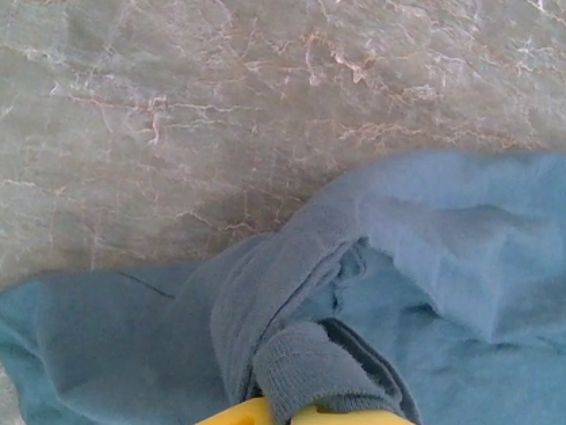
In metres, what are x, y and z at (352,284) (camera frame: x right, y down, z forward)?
(0.036, 0.037, 0.275)

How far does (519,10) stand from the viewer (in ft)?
1.05

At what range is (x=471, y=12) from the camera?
309 mm

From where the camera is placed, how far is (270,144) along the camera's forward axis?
26.7 cm

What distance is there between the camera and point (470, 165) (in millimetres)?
299

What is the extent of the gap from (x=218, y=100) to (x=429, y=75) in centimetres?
12.2

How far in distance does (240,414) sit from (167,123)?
0.19 metres

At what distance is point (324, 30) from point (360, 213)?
9.7 centimetres

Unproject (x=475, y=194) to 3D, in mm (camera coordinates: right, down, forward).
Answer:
(110, -10, 303)

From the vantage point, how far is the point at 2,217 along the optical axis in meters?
0.23

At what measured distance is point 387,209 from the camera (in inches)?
10.95

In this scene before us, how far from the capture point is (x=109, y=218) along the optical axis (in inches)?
9.49

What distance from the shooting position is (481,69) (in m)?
0.31

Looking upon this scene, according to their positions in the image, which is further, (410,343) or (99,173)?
(410,343)

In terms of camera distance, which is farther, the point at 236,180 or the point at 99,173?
the point at 236,180

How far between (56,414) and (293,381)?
19.0cm

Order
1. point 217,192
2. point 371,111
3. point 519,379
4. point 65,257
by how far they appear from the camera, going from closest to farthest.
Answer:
point 65,257 → point 217,192 → point 371,111 → point 519,379

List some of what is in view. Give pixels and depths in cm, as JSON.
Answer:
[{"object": "ribbed collar", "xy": [318, 374], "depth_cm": 8.2}]
